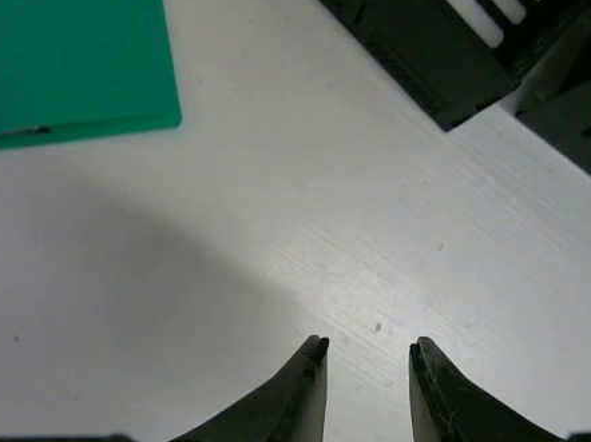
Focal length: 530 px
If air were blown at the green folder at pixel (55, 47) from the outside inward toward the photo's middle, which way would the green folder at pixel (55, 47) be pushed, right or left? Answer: right
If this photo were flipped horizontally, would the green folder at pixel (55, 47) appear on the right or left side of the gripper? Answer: right
